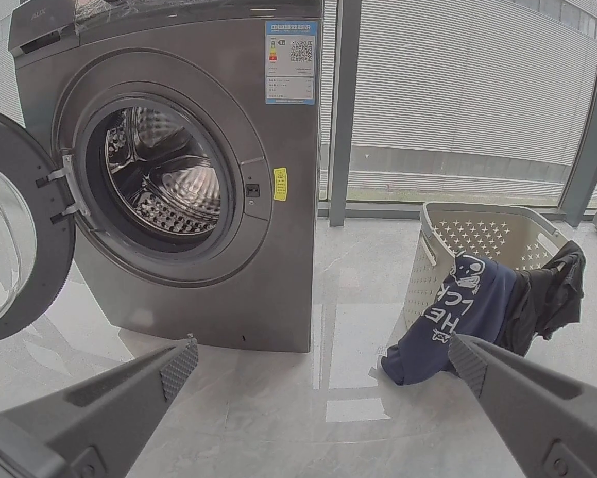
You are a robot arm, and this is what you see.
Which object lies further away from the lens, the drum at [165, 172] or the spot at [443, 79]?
The spot at [443, 79].
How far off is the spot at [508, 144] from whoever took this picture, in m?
Around 1.073 meters.
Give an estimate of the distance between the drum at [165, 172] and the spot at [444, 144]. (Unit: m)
Around 1.178 meters.
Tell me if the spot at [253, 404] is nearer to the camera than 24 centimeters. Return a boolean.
False
